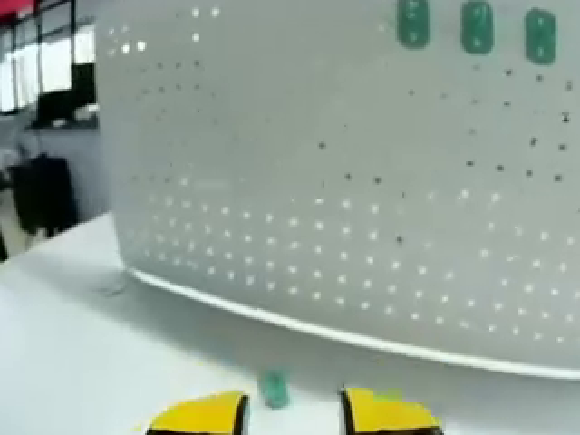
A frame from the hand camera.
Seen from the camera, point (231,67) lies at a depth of 34 cm.
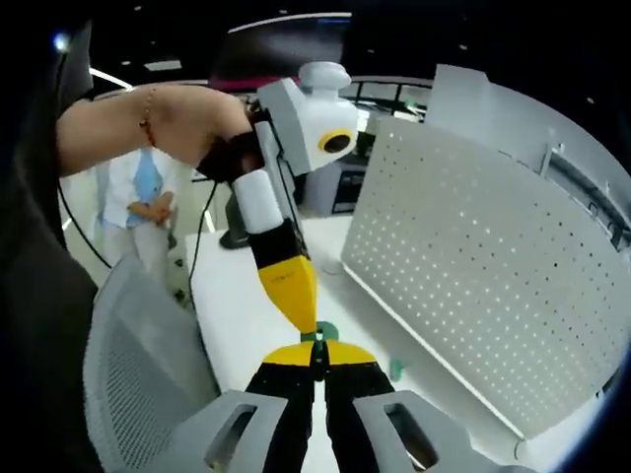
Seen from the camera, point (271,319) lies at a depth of 35 cm.
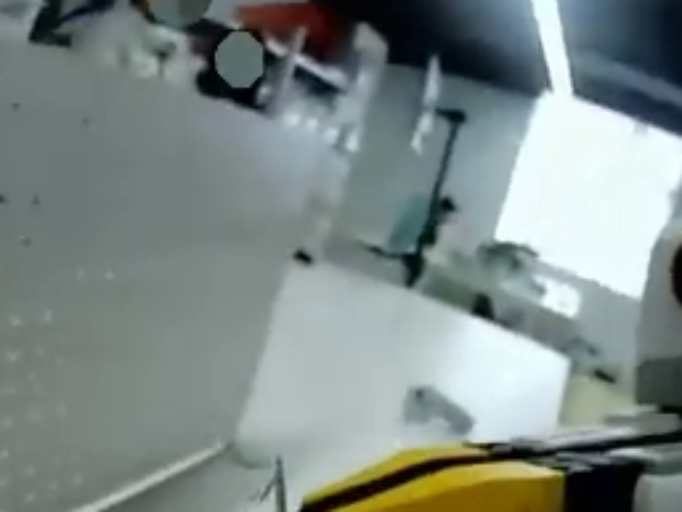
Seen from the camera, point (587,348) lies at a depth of 498 cm.
